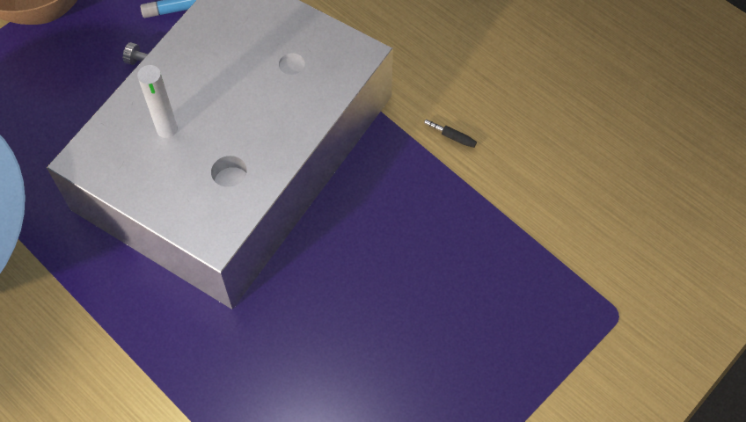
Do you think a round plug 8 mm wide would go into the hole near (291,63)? yes
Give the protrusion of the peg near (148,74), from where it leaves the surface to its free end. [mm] 56
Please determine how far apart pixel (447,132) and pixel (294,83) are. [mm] 108
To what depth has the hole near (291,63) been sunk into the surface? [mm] 3
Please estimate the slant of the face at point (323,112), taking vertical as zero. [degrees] 90
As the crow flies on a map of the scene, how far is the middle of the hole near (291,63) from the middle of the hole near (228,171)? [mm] 83
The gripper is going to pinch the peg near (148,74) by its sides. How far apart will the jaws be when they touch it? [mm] 13
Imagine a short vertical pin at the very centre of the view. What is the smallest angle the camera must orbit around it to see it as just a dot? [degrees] 27
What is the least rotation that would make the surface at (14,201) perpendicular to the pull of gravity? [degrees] 58
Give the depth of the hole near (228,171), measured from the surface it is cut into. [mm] 14
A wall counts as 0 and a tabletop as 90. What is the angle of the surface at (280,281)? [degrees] 90
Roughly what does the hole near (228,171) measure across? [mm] 21
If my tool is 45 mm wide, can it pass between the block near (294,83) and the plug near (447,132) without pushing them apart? no
